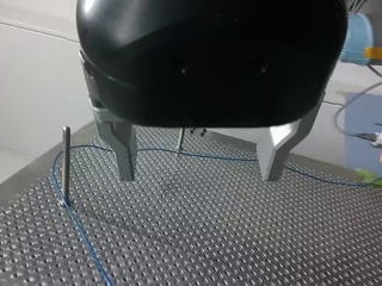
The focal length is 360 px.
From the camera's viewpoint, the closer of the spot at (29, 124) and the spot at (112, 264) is the spot at (112, 264).
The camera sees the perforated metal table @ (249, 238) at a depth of 65.9 cm.
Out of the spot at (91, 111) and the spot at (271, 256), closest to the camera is the spot at (271, 256).
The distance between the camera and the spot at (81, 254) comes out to 54.9 cm.
